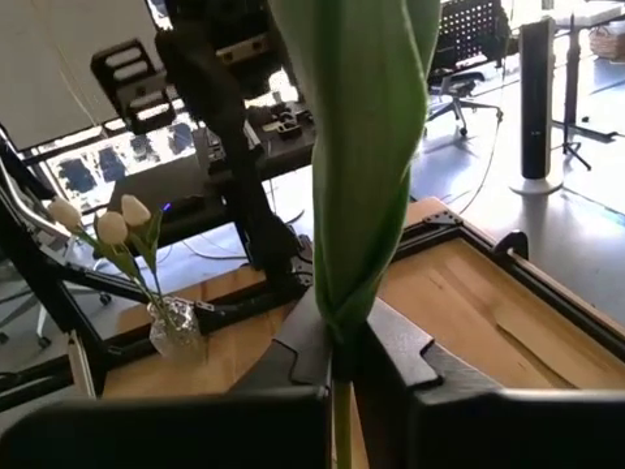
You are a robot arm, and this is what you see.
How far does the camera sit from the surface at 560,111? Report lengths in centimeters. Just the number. 302.1
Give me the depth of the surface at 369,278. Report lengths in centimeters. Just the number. 8.0
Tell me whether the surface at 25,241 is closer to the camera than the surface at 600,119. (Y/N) Y.
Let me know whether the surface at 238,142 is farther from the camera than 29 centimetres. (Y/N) Y.
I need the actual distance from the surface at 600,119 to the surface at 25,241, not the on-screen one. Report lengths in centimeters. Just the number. 362.7
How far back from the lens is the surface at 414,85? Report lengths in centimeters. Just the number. 6.8
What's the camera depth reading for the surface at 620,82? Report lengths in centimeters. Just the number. 353.3
